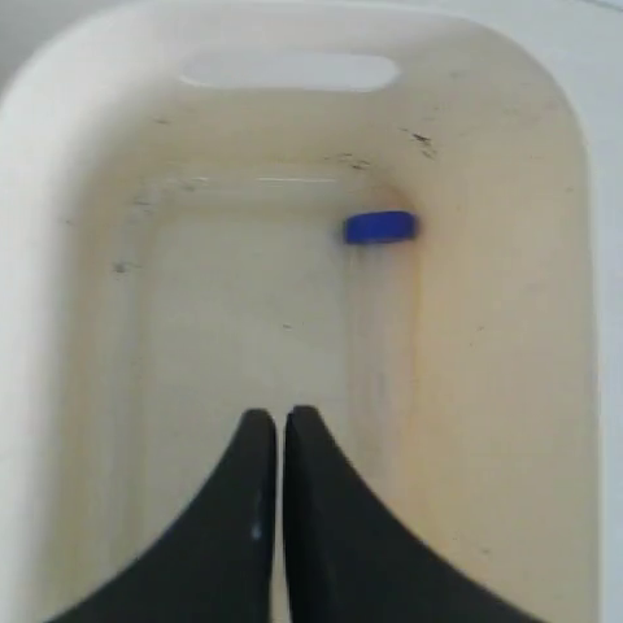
Q: How long is the blue-capped tube in reality? Use cm.
A: 13.8
Q: Edge to edge, how wide is the blue-capped tube? Use cm.
A: 3.3
Q: what is distance of the blue-capped tube to the camera
Use cm.
A: 30.7
